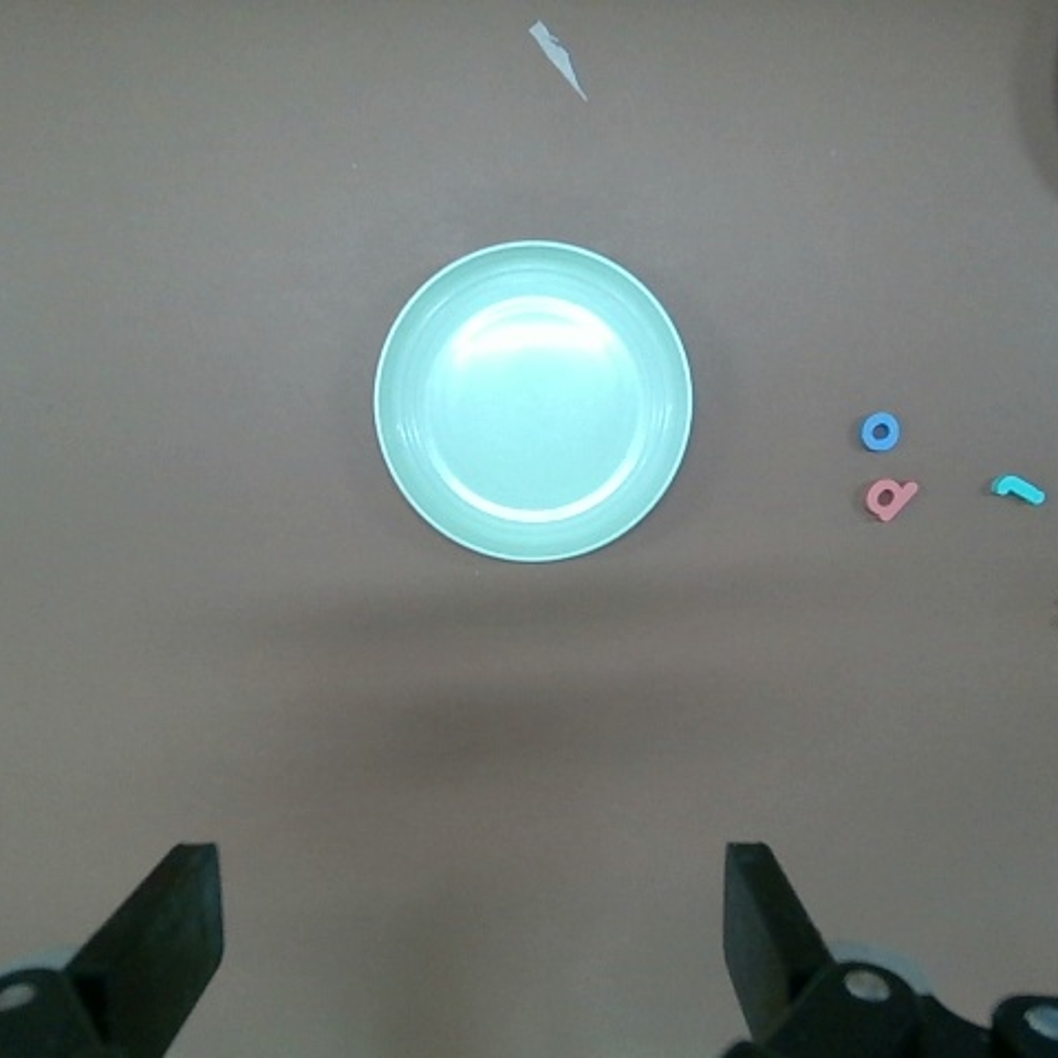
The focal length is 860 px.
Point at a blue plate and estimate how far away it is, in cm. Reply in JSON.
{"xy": [534, 395], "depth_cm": 55.1}
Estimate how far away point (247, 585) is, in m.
0.572
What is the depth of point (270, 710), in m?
0.585
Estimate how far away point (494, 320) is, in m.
0.542
